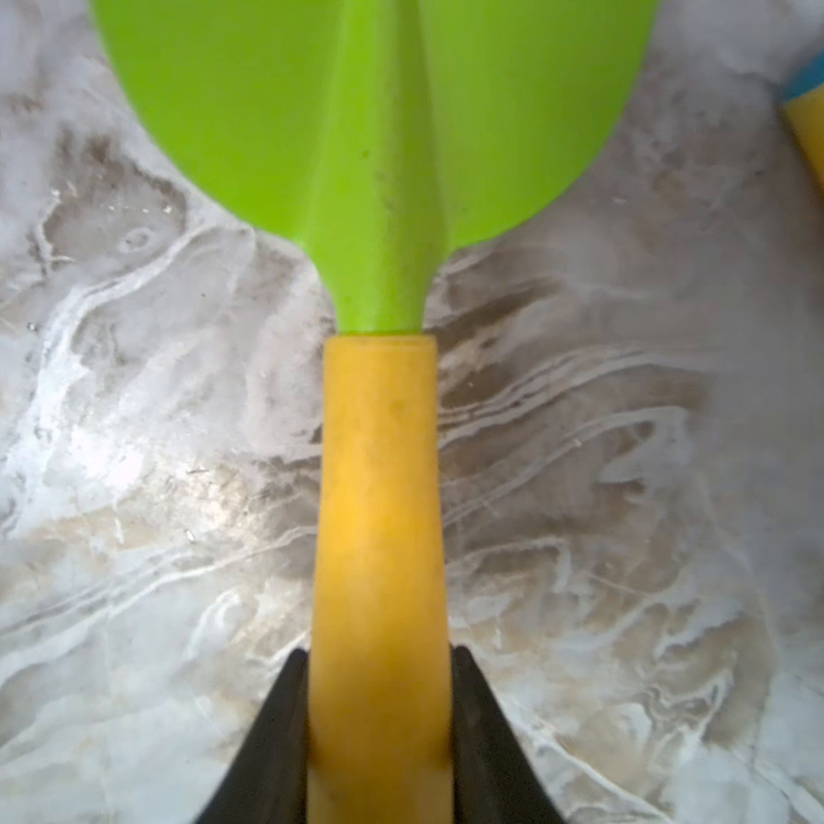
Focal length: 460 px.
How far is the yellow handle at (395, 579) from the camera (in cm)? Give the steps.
Real span ≈ 2.1 cm
Edges: (315, 579), (444, 579)
Apparent span = 444 - 315 = 129 px
Distance = focal length × real span / apparent span = 460 × 2.1 / 129 = 7.5 cm
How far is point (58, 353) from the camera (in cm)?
12.1
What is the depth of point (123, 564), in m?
0.13
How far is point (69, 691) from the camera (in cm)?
13.5
